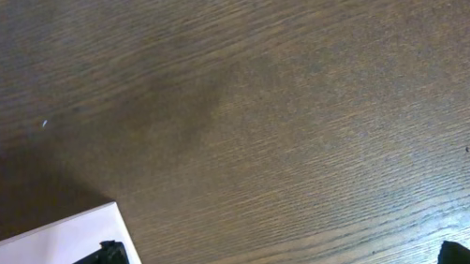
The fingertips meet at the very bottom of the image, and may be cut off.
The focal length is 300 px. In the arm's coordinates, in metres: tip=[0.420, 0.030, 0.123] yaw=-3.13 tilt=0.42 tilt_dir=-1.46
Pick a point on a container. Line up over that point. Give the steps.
Container: pixel (54, 254)
Where the gripper would land: (283, 193)
Offset right in the image ≈ -0.177 m
Offset up in the image ≈ -0.051 m
Image right, in the arm's axes = (cos(yaw), sin(yaw)) = (cos(-3.13), sin(-3.13)) = (-1.000, -0.012)
Image up, in the arm's axes = (-sin(yaw), cos(yaw)) = (0.012, -1.000)
Move = offset right × image right + offset up × image up = -0.177 × (-1.000, -0.012) + (-0.051) × (0.012, -1.000) = (0.176, 0.053) m
Target = tip + move = (0.420, 0.030) + (0.176, 0.053) = (0.596, 0.083) m
Length of the move = √(0.176² + 0.053²) = 0.184 m
Lined up to begin with (within 0.02 m)? 0.184 ≥ 0.02, so no
